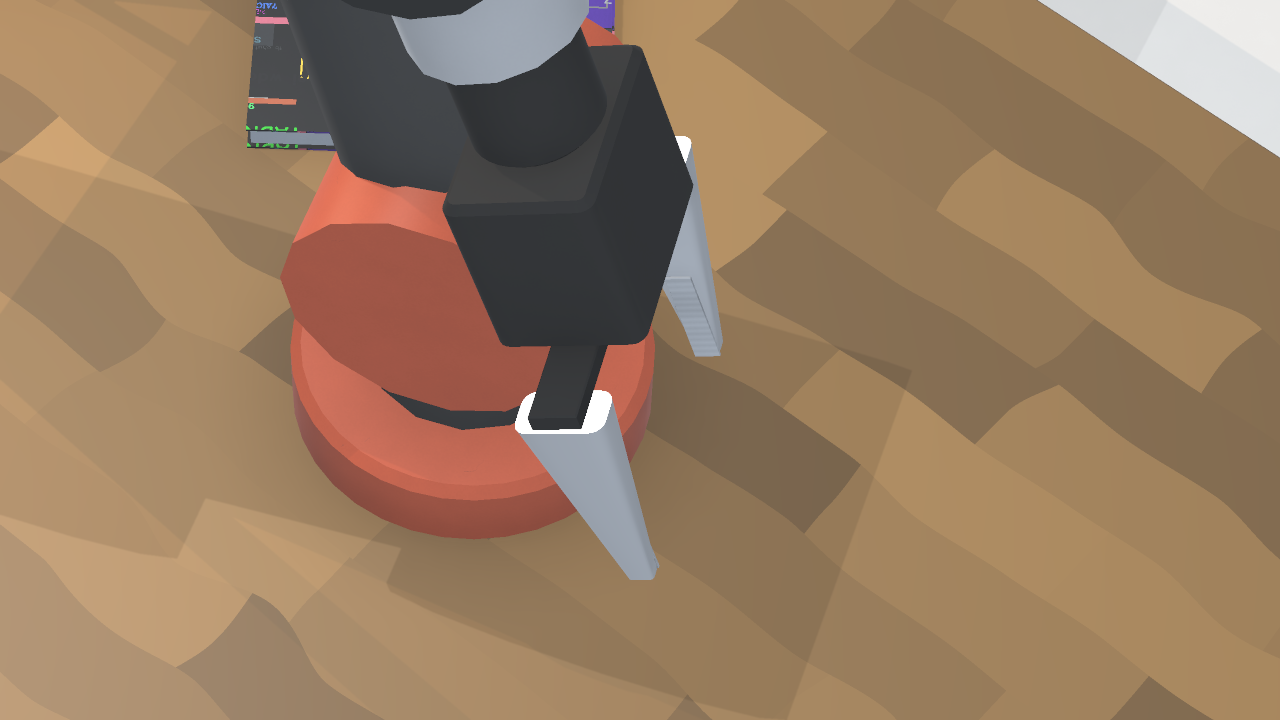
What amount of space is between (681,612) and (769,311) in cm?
14.4

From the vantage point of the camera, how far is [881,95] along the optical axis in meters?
1.698

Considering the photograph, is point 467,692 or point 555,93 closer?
point 555,93

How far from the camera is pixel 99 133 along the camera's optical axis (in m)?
1.672

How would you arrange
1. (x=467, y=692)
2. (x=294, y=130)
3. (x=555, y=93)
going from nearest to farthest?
(x=555, y=93) → (x=467, y=692) → (x=294, y=130)

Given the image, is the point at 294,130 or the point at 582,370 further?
the point at 294,130

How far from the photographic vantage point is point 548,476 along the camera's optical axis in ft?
5.073

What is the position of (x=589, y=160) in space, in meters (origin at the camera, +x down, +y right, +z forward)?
(-0.056, -0.014, 1.156)

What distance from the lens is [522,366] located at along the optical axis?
4.840 feet

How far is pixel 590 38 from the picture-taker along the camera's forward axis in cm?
149.1

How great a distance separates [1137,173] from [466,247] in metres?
0.572

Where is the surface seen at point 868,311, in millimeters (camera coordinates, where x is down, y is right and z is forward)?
(-19, 90, 1636)

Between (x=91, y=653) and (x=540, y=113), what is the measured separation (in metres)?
0.463

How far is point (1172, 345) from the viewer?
1632mm

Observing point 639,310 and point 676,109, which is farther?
point 676,109

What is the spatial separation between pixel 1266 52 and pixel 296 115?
1.006 meters

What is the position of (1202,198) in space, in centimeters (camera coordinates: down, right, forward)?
(-6.5, 22.7, 167.4)

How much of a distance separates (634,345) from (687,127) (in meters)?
0.140

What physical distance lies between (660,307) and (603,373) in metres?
0.070

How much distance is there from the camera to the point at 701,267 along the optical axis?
1271mm

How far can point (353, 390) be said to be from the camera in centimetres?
156.3

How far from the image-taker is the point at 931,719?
1531 millimetres

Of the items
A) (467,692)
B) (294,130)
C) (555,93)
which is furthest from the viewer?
(294,130)
